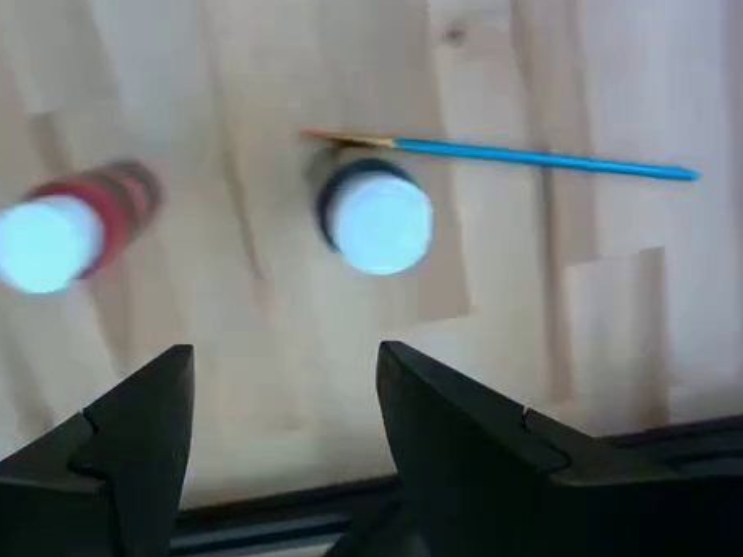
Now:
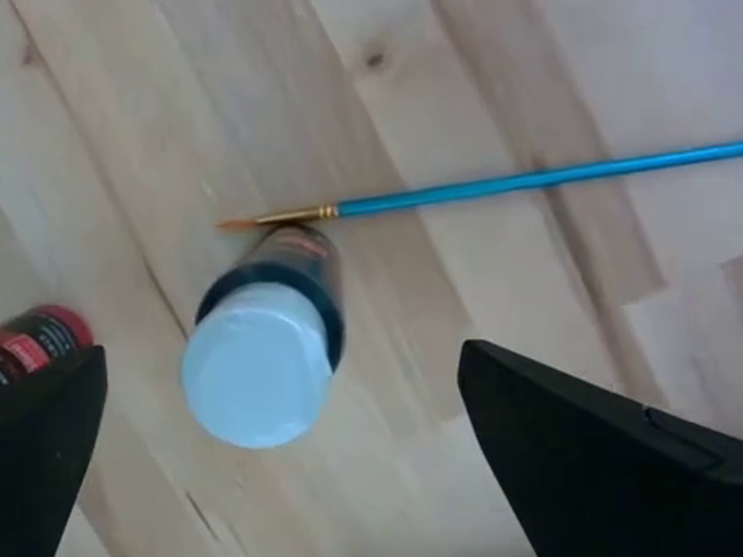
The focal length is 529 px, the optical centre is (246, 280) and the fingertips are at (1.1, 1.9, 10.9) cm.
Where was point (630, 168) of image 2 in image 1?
[600, 167]
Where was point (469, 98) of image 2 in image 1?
[512, 83]
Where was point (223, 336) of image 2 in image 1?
[371, 198]
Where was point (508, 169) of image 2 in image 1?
[522, 145]
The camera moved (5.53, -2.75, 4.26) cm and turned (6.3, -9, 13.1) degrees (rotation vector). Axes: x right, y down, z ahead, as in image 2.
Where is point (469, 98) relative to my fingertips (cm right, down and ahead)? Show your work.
In image 1: (512, 83)
Lens distortion: small
With the camera's turn undone = (512, 83) rotated by (-6.3, 9, -13.1) degrees = (561, 66)
Shift in x = 561 - 469 = 92 px
Pixels from centre = 561 - 246 = 315 px
Depth = (focal length * move right - pixels from centre * move ahead) / shift = (529 * 5.53 - 315 * 4.26) / 92 = (2925.37 - 1341.9) / 92 = 1583.47 / 92 = 17.2 cm
Right of the camera = (x - centre x) * depth / focal length = (469 - 246) * 17.2 / 529 = 7.3 cm
Down from the camera = (y - centre y) * depth / focal length = (98 - 280) * 17.2 / 529 = -5.9 cm
Offset = (right, down, depth) - fingertips = (7.3, -5.9, 17.2) - (1.1, 1.9, 10.9) = (6.2, -7.8, 6.3) cm
Between the fingers? no
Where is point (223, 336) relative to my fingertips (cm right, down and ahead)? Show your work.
In image 1: (371, 198)
Lens distortion: small
With the camera's turn undone = (371, 198) rotated by (-6.3, 9, -13.1) degrees = (443, 217)
Shift in x = 443 - 223 = 220 px
Pixels from centre = 443 - 246 = 197 px
Depth = (focal length * move right - pixels from centre * move ahead) / shift = (529 * 5.53 - 197 * 4.26) / 220 = (2925.37 - 839.22) / 220 = 2086.15 / 220 = 9.5 cm
Right of the camera = (x - centre x) * depth / focal length = (223 - 246) * 9.5 / 529 = -0.4 cm
Down from the camera = (y - centre y) * depth / focal length = (336 - 280) * 9.5 / 529 = 1.0 cm
Offset = (right, down, depth) - fingertips = (-0.4, 1.0, 9.5) - (1.1, 1.9, 10.9) = (-1.5, -0.9, -1.4) cm
Between the fingers? maybe
